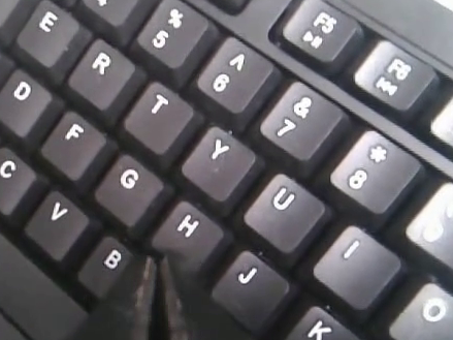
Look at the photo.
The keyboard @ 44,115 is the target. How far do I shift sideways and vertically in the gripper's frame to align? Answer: 0.030 m to the left; 0.041 m up.
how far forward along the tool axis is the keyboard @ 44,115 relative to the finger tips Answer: 0.033 m.
